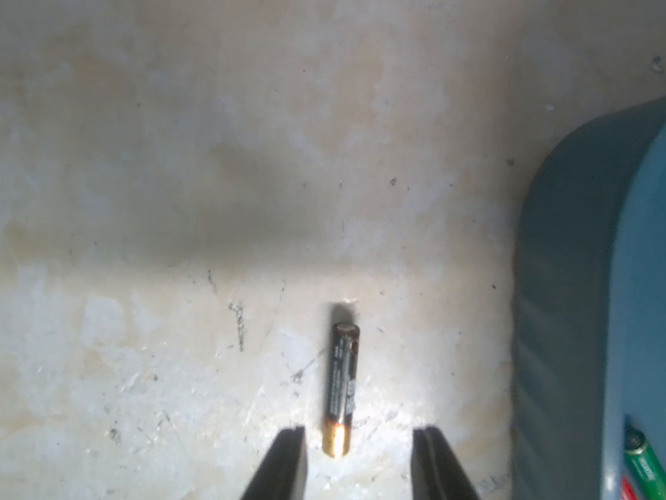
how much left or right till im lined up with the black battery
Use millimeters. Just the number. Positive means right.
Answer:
-9
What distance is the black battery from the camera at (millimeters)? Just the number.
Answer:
143
